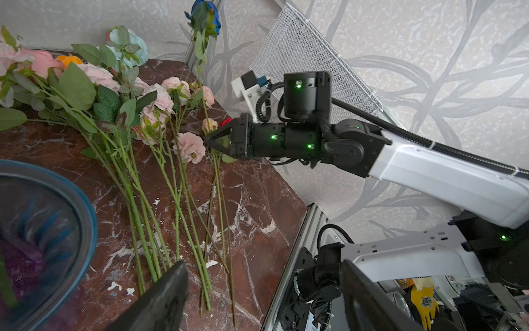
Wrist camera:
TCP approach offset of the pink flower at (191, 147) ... 35.8 centimetres
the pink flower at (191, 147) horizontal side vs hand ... left
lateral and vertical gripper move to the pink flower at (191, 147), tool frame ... left 16.8 centimetres, then down 7.8 centimetres
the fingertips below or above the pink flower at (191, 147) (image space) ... below
